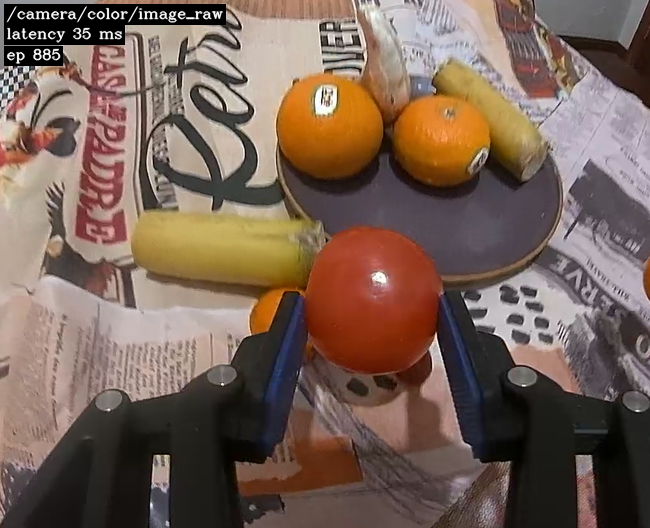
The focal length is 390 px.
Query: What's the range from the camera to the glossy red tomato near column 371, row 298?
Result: about 10.8 cm
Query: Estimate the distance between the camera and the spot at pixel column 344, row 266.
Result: about 11.4 cm
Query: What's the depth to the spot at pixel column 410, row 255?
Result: about 11.6 cm
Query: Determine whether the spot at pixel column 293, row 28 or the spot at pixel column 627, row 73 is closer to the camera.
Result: the spot at pixel column 293, row 28
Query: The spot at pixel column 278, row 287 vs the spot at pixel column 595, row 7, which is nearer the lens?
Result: the spot at pixel column 278, row 287
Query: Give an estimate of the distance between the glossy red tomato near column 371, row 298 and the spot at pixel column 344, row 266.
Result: about 1.3 cm
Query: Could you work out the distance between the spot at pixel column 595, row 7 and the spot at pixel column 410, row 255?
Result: about 216.1 cm
